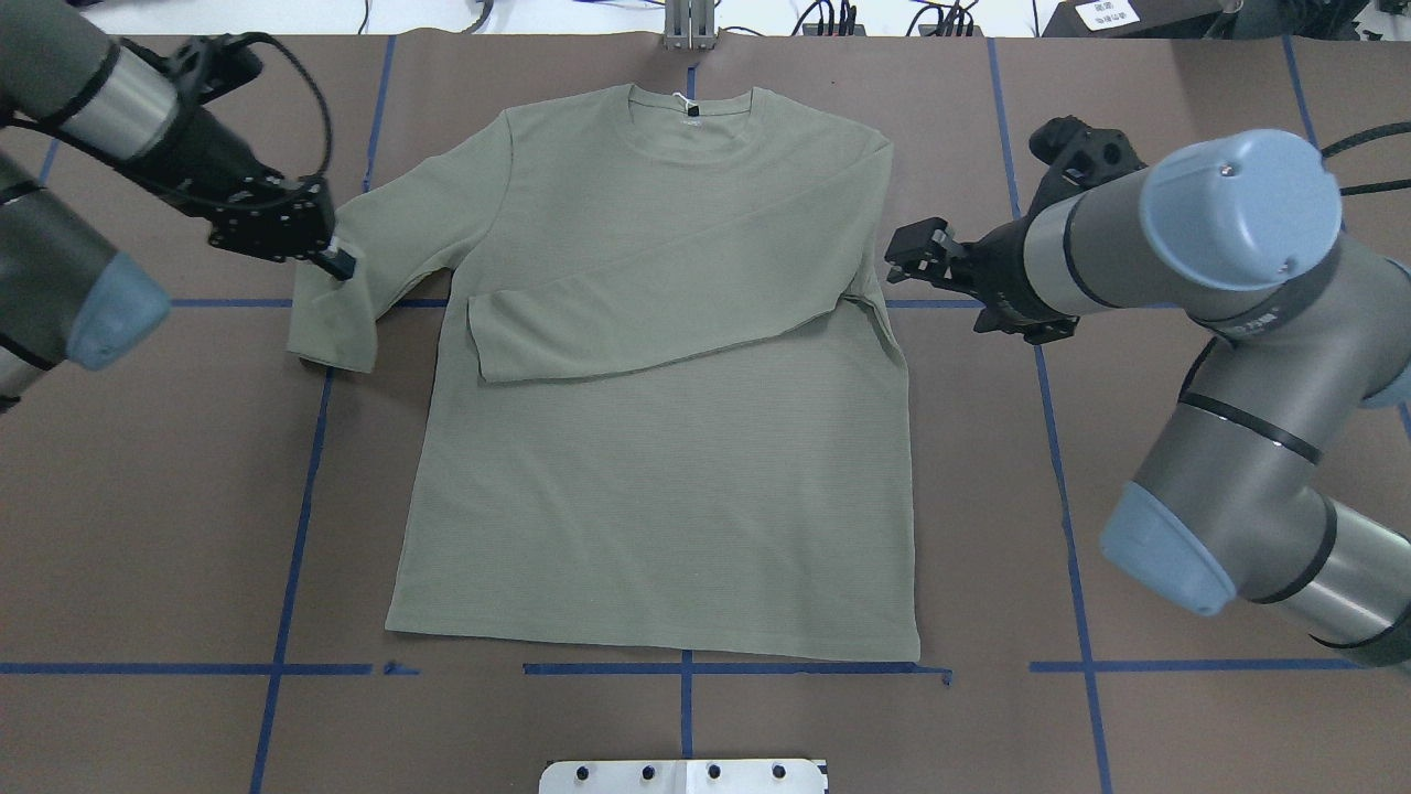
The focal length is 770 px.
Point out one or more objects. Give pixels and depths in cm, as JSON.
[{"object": "aluminium frame post", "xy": [689, 24], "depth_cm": 99.1}]
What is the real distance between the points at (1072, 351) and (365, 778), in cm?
85.7
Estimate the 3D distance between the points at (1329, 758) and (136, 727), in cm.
113.9
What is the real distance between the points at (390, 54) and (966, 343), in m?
0.829
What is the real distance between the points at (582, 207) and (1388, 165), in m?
1.017
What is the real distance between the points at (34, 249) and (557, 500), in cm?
46.3
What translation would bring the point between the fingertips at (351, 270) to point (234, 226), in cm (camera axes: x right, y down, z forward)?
-5.3, -2.1, -8.5
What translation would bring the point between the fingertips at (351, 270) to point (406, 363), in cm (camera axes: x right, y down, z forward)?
-1.7, 7.6, 17.1
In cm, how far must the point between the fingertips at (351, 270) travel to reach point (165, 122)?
19.2
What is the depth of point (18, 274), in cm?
48.8
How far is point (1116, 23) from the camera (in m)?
1.090
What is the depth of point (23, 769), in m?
0.710
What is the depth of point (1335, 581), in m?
0.417
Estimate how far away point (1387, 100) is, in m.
1.023
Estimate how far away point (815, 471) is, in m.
0.826
